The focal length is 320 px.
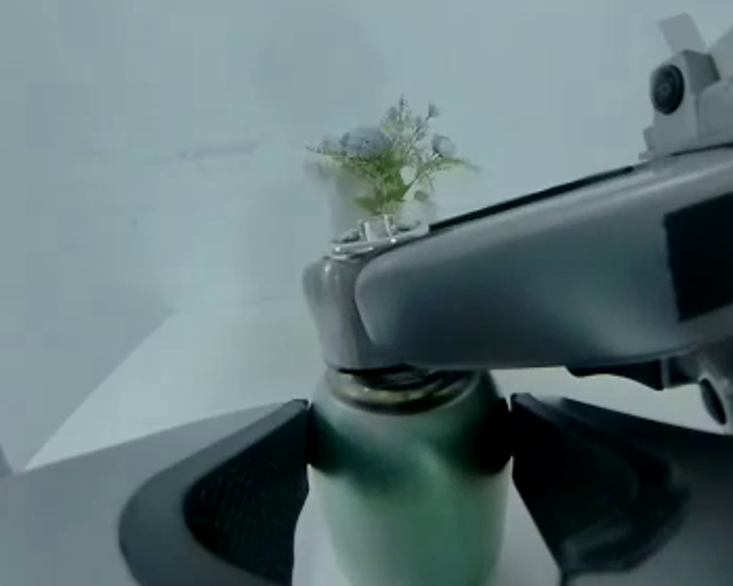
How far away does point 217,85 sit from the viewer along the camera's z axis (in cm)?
47.0

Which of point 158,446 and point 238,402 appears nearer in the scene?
point 158,446

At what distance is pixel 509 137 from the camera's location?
0.612m

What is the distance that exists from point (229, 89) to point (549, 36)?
30.01 inches

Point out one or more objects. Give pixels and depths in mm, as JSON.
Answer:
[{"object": "bottle", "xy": [402, 534], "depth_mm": 107}]

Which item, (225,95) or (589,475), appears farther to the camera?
(225,95)

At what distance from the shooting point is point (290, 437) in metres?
0.105

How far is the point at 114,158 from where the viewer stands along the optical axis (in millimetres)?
464

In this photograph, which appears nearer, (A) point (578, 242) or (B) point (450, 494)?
(A) point (578, 242)

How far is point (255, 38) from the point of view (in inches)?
18.11

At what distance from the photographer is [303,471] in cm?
11.1

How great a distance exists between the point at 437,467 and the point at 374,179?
1.471ft

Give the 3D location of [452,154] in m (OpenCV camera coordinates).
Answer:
(0.147, -0.238, 0.497)

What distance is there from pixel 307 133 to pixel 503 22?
54.3 centimetres

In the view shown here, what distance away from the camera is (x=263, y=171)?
1.730 feet

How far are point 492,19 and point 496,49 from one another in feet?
0.258

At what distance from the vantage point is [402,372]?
0.315ft

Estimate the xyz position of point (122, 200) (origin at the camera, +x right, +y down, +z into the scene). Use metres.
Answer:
(-0.442, -0.151, 0.487)
